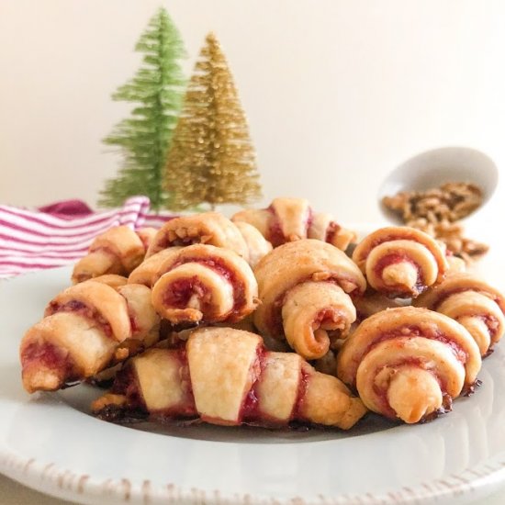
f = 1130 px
I want to know how far the crescent-shaped pastry at (230, 385) is from the camera. In m, please. Round it. Reply in plain English.
Answer:
Somewhere near 0.36 m.
I need to know: is the gold glitter tree at (212, 140) over 0.4 m from the camera?
Answer:
yes
Let me know the depth of the small white bowl. In m, please. Round it. Reply in plain English.
Answer:
Its depth is about 0.64 m.
Report the point-to-point distance between the crescent-shaped pastry at (230, 385) and the gold glitter tree at (212, 140). In m, please. Round it. Reply in plain English.
Answer:
0.25 m
Which sits closer to the camera, the bottle brush tree at (148, 116) or the spot at pixel (274, 29), in this frame? Reply in plain English.
Answer:
The bottle brush tree at (148, 116) is closer to the camera.
Between the small white bowl at (440, 174) and the bottle brush tree at (148, 116), what's the distance? In m, please. Round it. Reply in plain English.
Answer:
Looks like 0.17 m.
Say which is more distant from the camera: the spot at pixel (300, 57) or the spot at pixel (464, 353). Reply in plain English.
Answer:
The spot at pixel (300, 57) is the more distant one.
